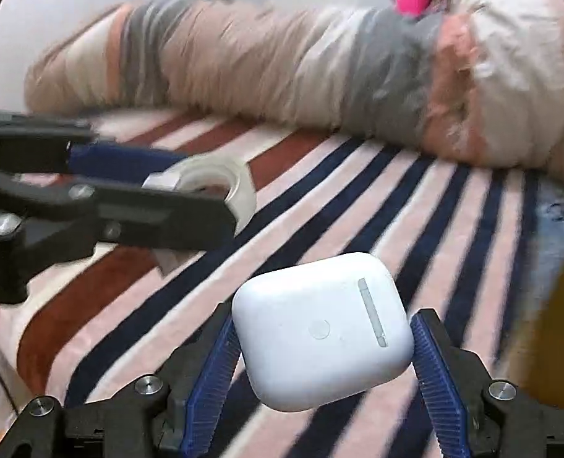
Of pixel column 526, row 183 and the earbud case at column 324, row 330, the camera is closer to the earbud case at column 324, row 330.
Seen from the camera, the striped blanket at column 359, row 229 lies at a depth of 48.6 cm.
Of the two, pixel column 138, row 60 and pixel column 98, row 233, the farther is pixel column 138, row 60.
